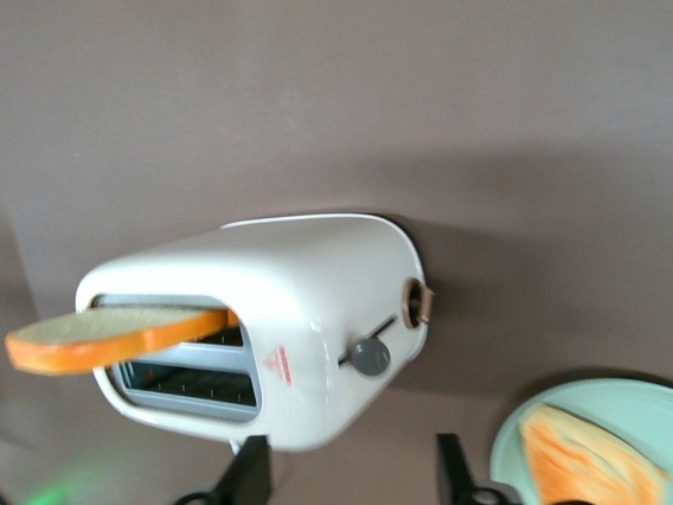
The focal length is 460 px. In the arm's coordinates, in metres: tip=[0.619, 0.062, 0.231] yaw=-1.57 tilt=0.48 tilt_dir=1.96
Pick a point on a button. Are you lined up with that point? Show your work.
Button: pixel (370, 357)
Going straight down, the gripper lands at: (502, 270)
Offset right in the image ≈ -0.045 m
Offset up in the image ≈ -0.020 m
Image right, in the arm's axes = (cos(yaw), sin(yaw)) = (cos(-1.57), sin(-1.57)) = (0.001, -1.000)
Image up, in the arm's axes = (-sin(yaw), cos(yaw)) = (1.000, 0.001)
Move = offset right × image right + offset up × image up = -0.045 × (0.001, -1.000) + (-0.020) × (1.000, 0.001) = (-0.020, 0.045) m
Goal = tip + move = (0.619, 0.062) + (-0.020, 0.045) = (0.599, 0.107) m
Distance to move = √((-0.020)² + 0.045²) = 0.049 m
Lined up (within 0.02 m)? 0.049 ≥ 0.02, so no
